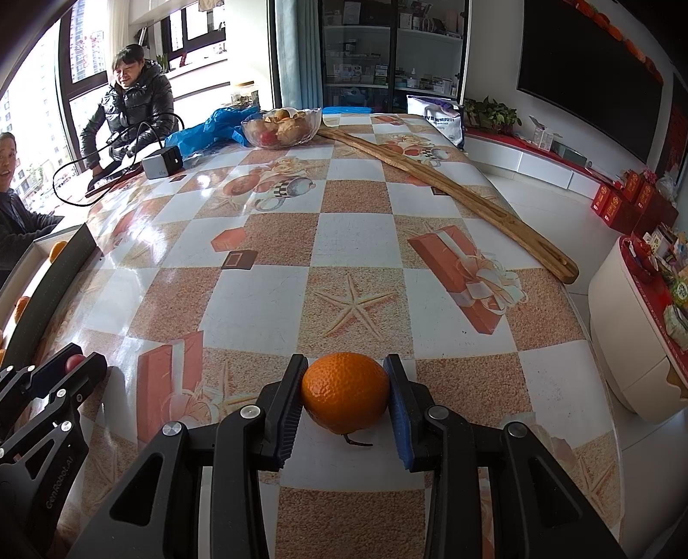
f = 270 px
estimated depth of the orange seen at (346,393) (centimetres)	8
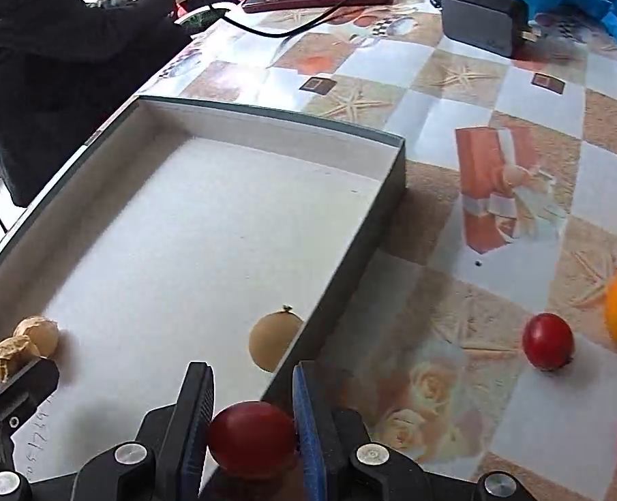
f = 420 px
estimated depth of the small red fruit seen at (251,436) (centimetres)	10
